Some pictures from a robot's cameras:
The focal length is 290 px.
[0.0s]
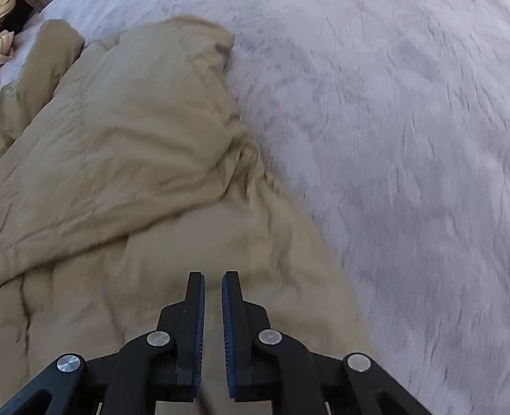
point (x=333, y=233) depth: 161mm
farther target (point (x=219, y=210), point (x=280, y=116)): point (x=280, y=116)
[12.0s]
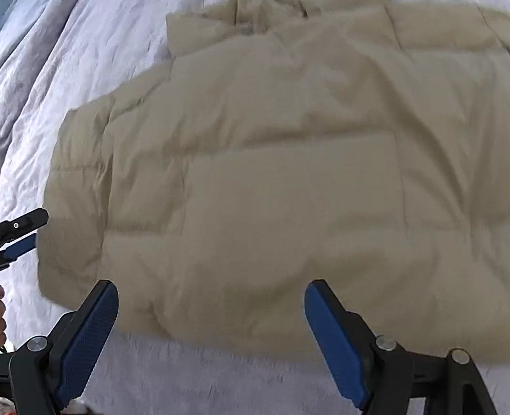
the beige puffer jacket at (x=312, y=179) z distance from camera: 195mm
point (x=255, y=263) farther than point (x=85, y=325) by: 121mm
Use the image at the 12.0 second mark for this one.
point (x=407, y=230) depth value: 171mm
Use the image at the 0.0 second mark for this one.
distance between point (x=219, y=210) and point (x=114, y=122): 94mm
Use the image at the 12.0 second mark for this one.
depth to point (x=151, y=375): 253mm
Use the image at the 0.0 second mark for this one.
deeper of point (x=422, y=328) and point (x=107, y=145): point (x=107, y=145)
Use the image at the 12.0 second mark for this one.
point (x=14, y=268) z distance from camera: 423mm
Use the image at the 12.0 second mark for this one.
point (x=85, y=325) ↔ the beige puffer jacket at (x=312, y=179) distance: 161mm
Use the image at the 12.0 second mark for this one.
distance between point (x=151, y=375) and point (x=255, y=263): 182mm
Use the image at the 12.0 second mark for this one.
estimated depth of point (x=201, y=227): 212mm
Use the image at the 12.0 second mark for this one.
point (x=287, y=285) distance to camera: 186mm
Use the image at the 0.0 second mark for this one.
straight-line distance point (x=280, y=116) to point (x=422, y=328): 157mm
